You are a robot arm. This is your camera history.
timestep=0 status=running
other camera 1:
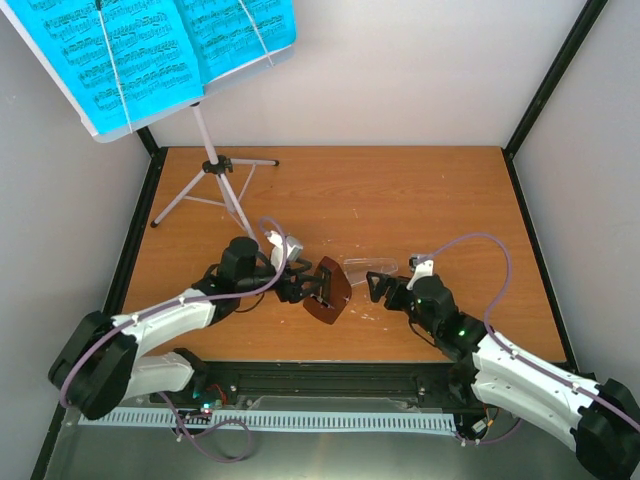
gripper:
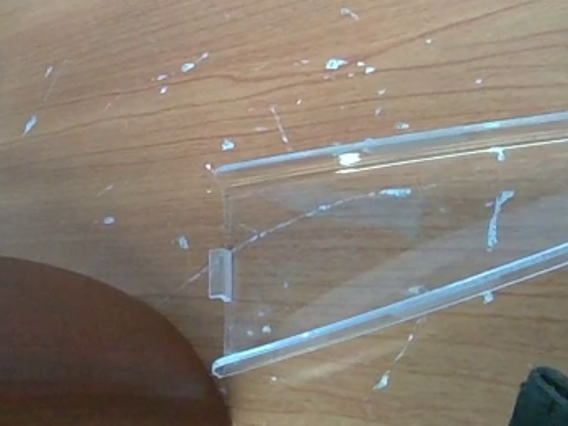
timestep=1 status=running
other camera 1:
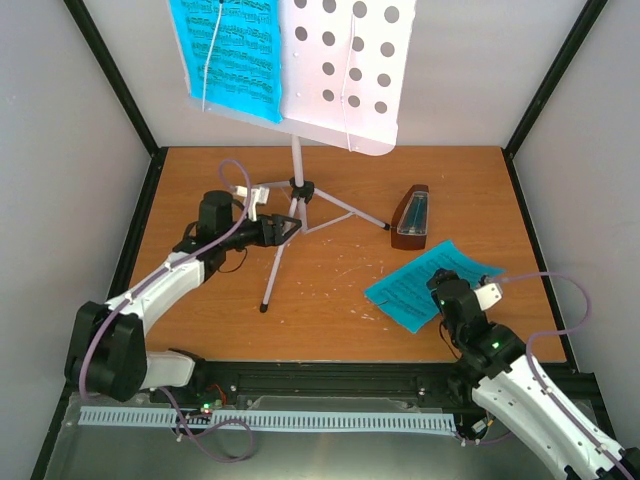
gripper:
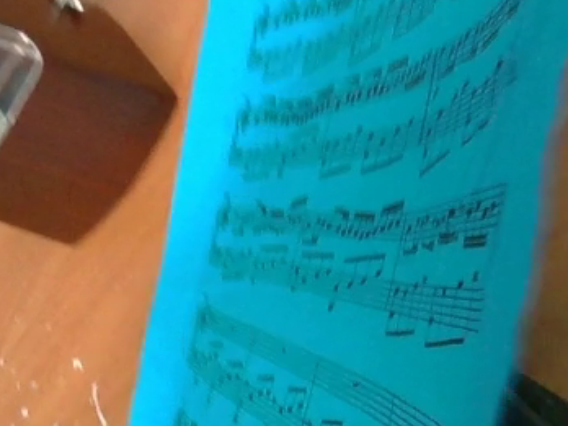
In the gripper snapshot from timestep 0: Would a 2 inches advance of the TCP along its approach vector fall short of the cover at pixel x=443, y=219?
yes

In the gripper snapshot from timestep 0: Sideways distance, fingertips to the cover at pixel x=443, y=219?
Measured sideways from the fingers, the position of the cover at pixel x=443, y=219 is 3.0 inches right.

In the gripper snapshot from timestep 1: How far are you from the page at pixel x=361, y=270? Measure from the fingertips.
The page at pixel x=361, y=270 is located 3.7 inches from the end effector's fingertips.

